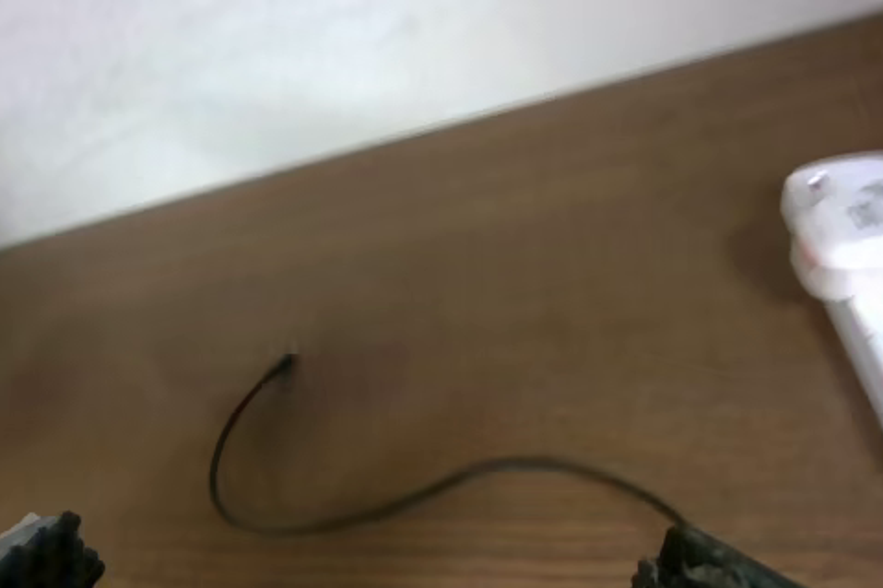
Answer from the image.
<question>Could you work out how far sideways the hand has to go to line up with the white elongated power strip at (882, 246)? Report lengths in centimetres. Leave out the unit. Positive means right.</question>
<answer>23.5</answer>
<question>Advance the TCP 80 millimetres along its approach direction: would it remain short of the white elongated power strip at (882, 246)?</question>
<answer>Yes.</answer>
